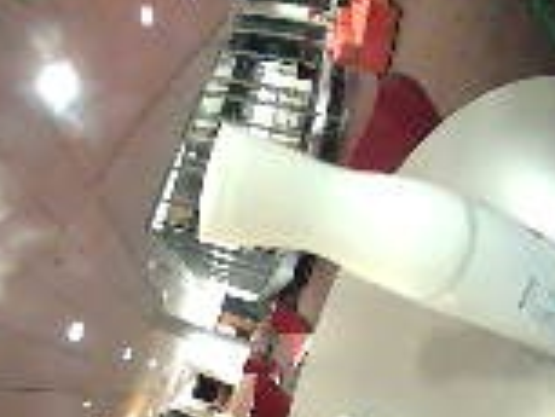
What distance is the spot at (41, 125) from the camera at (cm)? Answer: 206.0cm
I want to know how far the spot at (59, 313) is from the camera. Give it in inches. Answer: 95.6in
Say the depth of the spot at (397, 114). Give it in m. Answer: 0.783m
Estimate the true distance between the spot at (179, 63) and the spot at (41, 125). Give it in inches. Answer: 124.1in
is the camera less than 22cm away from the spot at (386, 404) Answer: No
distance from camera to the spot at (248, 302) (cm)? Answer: 577.7cm
